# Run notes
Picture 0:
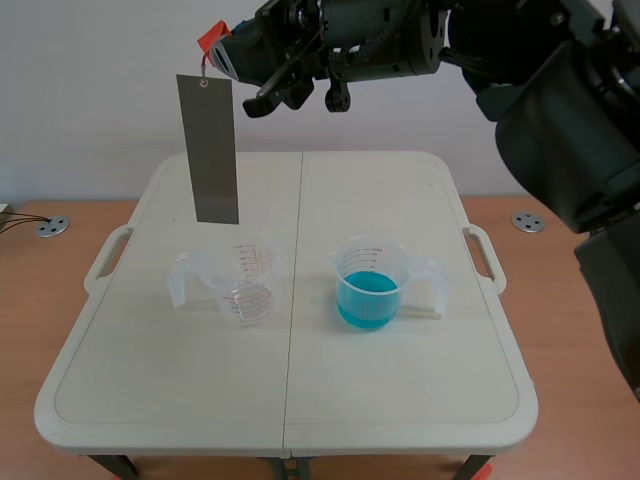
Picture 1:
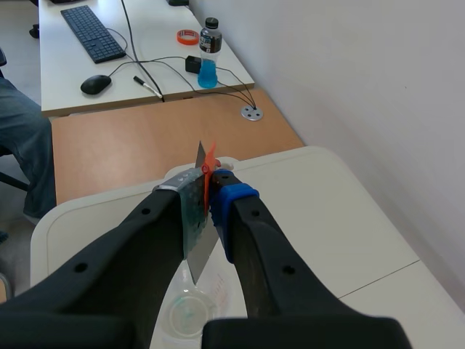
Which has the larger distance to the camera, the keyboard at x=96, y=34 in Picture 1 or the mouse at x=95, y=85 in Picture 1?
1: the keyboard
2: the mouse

1

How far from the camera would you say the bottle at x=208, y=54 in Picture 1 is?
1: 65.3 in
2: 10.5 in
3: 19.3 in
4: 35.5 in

4

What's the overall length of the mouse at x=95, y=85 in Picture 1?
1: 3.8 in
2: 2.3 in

1

